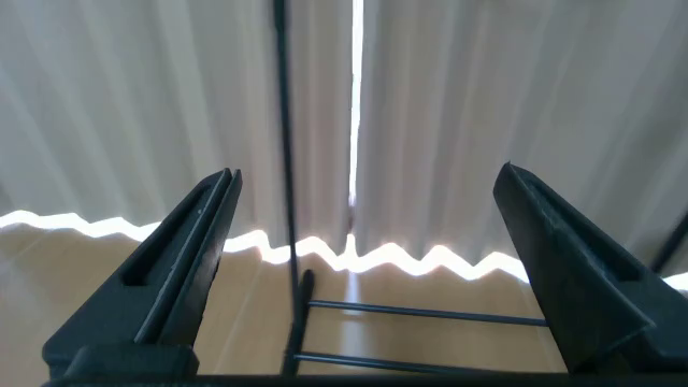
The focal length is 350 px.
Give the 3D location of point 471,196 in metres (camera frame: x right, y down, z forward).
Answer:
(0.362, 0.009, 0.958)

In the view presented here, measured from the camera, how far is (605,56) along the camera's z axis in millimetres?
730

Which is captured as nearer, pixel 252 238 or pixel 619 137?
pixel 619 137

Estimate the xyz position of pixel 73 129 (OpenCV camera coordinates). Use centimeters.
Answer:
(-79.9, -19.0, 104.9)

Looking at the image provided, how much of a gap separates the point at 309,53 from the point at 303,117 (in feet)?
0.53

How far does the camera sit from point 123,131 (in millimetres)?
1021

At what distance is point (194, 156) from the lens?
104.5cm

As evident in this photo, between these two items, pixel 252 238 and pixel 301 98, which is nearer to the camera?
pixel 301 98

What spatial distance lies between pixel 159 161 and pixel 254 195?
299mm

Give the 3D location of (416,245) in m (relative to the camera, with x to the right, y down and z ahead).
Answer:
(0.234, 0.160, 1.062)

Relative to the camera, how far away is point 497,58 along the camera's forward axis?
76.3 cm

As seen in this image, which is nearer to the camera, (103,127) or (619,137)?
(619,137)

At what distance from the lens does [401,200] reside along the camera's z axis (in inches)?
39.46

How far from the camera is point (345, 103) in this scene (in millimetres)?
860

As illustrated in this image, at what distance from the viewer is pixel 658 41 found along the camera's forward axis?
2.297ft

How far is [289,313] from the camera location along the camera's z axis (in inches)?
37.68

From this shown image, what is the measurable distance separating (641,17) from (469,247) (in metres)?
0.66

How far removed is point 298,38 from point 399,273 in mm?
717

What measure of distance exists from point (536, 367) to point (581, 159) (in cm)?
52.1

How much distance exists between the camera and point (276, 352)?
86.6cm

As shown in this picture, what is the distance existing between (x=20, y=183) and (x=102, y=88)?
23.52 inches
